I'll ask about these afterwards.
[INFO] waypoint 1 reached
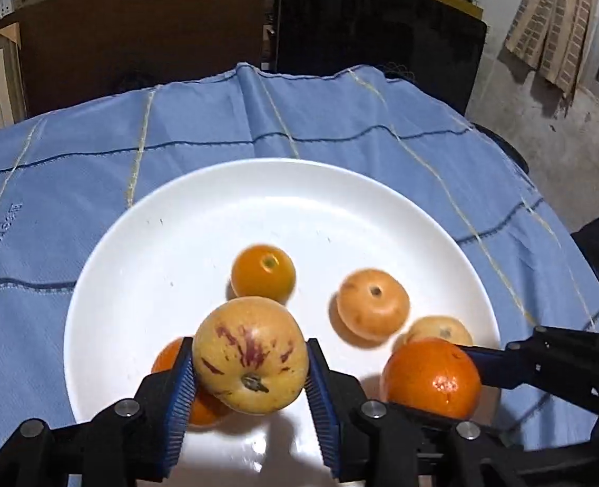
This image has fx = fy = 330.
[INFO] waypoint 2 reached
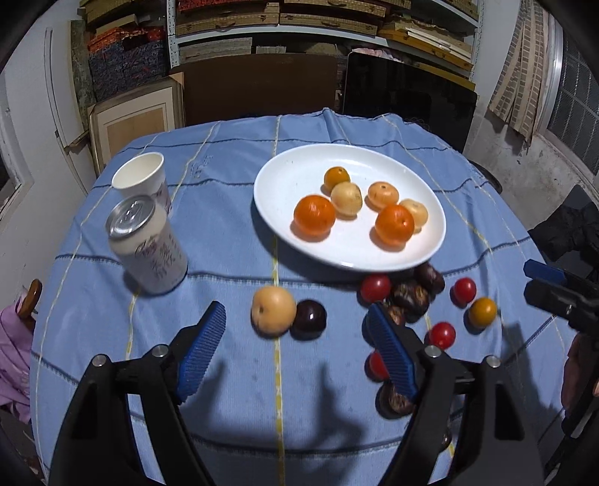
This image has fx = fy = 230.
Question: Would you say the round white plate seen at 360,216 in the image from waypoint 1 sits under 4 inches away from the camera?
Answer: No.

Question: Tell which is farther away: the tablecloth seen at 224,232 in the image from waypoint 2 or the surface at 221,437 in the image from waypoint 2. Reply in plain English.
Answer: It would be the tablecloth seen at 224,232 in the image from waypoint 2.

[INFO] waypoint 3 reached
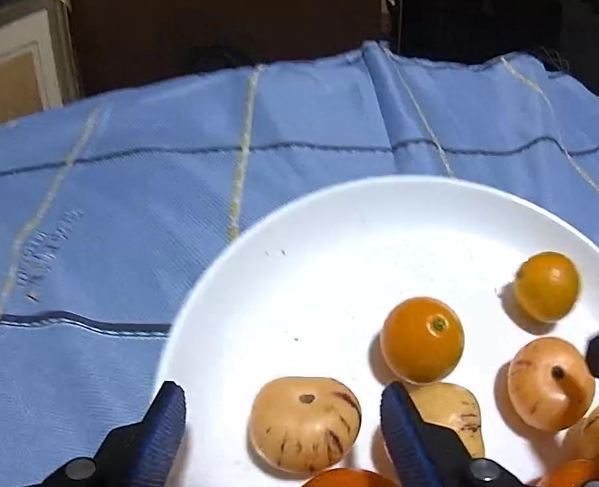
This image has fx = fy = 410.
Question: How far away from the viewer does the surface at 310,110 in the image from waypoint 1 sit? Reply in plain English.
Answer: That's 14.8 inches.

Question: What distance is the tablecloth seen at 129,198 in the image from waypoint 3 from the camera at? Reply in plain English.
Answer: Its depth is about 10.7 inches.

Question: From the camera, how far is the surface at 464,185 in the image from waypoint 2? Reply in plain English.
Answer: It's roughly 14.0 inches from the lens.

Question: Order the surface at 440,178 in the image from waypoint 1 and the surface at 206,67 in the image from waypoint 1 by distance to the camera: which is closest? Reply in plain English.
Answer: Pretty sure it's the surface at 440,178 in the image from waypoint 1.

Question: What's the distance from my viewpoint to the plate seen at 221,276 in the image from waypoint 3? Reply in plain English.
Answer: It's 7.0 inches away.

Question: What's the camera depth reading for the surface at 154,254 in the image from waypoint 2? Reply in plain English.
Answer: 6.8 inches from the camera.

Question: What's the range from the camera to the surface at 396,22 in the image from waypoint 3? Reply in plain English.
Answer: Somewhere near 39.2 inches.

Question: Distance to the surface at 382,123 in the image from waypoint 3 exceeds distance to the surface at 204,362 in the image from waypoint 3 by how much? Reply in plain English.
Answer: Around 6.8 inches deeper.

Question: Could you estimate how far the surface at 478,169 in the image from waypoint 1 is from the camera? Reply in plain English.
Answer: Roughly 14.4 inches from the viewpoint.

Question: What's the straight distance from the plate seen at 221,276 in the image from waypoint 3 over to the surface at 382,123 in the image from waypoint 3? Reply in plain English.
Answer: I'd say 8.6 inches.

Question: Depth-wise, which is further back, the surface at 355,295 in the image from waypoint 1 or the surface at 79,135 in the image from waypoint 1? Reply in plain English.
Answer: I'd go with the surface at 79,135 in the image from waypoint 1.

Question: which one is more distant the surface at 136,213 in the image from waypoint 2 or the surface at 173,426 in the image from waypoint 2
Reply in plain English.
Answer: The surface at 136,213 in the image from waypoint 2, I'd say.

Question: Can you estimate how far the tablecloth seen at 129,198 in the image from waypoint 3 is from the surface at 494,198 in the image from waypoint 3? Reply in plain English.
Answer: Around 9.4 inches.

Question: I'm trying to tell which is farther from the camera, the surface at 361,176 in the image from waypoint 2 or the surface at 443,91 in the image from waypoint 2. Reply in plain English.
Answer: The surface at 443,91 in the image from waypoint 2, I'd say.

